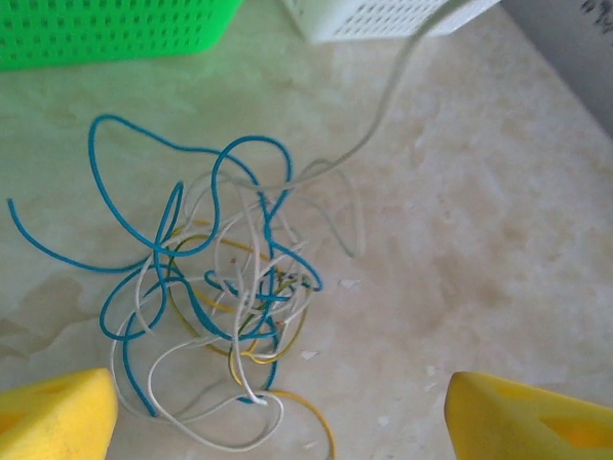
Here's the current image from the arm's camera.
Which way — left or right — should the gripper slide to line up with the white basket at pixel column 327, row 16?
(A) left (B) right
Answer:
B
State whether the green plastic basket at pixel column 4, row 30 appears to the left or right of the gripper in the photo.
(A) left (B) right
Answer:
A
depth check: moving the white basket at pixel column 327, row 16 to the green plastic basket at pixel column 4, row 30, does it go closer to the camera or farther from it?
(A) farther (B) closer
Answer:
B
